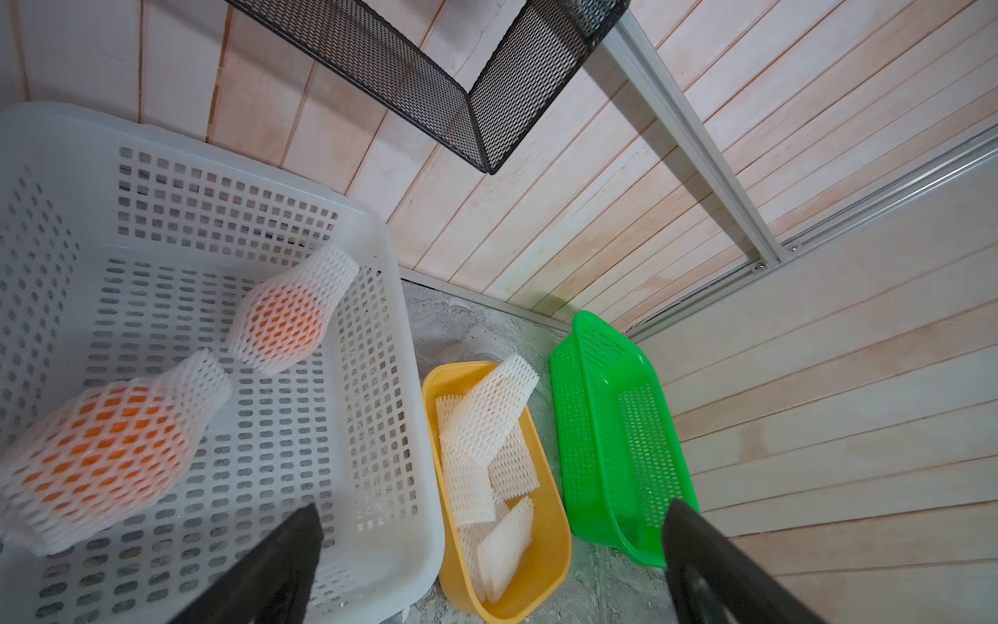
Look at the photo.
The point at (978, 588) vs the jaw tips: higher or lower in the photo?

lower

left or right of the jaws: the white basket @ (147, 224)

left

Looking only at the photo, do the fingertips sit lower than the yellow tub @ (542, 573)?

no

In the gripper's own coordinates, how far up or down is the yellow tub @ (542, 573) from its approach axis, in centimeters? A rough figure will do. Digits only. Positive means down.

+32

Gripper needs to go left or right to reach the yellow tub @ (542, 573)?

right

